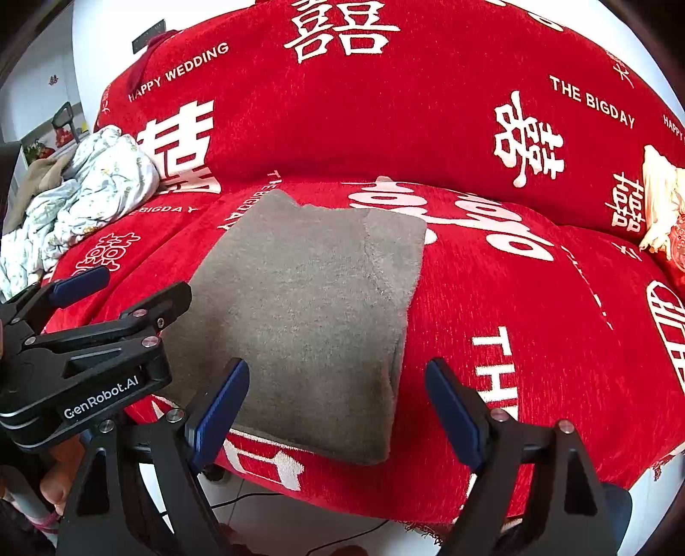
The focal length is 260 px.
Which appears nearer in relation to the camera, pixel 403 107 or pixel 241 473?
pixel 241 473

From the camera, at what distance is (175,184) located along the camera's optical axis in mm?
659

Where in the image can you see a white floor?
(266, 505)

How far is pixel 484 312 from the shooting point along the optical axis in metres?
0.232

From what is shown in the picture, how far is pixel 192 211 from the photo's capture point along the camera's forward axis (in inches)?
21.25

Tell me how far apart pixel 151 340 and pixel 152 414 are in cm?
25.9

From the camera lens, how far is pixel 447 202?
43.7 centimetres

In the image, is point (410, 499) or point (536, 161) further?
point (536, 161)

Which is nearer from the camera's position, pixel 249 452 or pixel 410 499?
pixel 410 499

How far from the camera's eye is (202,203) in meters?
0.575

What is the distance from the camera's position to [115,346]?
0.070 meters

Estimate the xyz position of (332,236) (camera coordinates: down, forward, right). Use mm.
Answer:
(-53, 248, -4)

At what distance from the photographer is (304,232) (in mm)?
256

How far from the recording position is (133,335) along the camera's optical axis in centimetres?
8.4

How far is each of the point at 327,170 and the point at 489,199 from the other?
1.184 feet

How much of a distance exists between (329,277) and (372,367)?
0.270 ft

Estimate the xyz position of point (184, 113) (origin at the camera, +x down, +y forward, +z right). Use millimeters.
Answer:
(-502, 520, -426)

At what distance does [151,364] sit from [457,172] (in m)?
0.550
